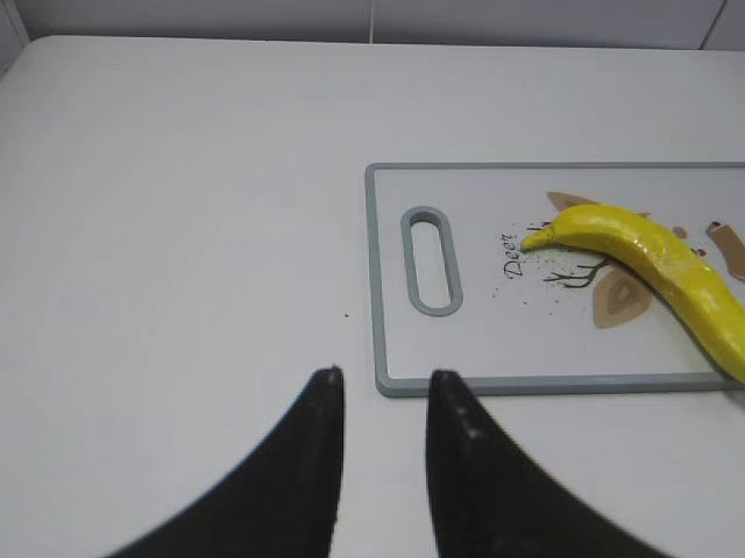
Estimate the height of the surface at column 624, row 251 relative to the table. About 24mm
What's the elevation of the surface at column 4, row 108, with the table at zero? About 0mm
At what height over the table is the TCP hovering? About 232mm
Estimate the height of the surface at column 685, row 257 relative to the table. About 36mm
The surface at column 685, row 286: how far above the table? About 32mm
